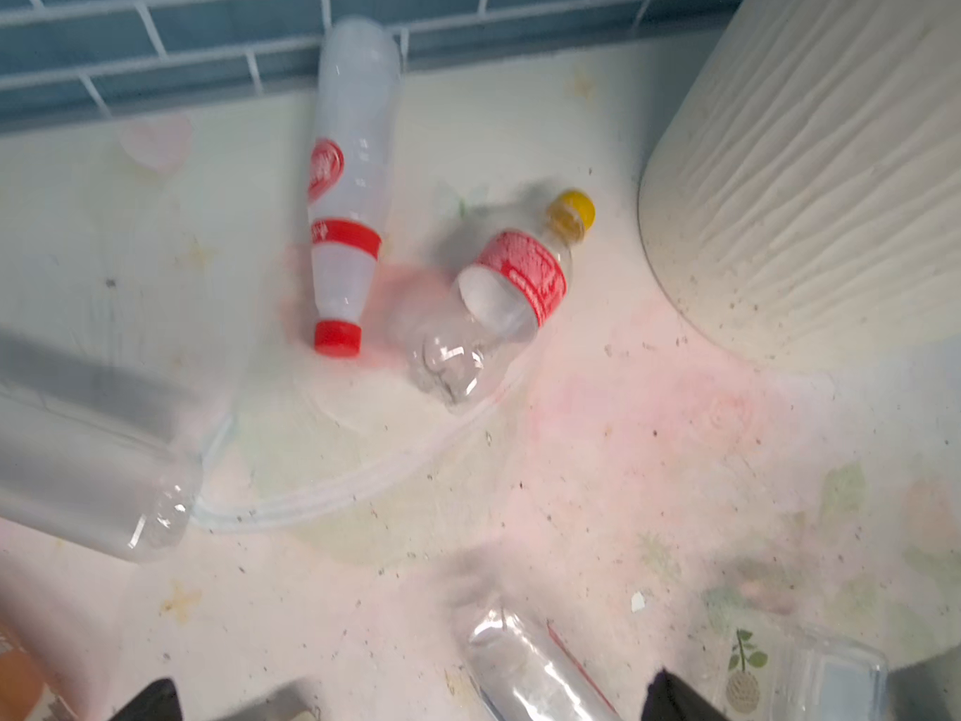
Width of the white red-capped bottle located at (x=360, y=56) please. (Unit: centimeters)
5.3 centimeters.

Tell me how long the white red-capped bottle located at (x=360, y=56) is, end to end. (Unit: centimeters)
22.5 centimeters.

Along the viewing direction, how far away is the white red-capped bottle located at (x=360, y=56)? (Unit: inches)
12.5 inches.

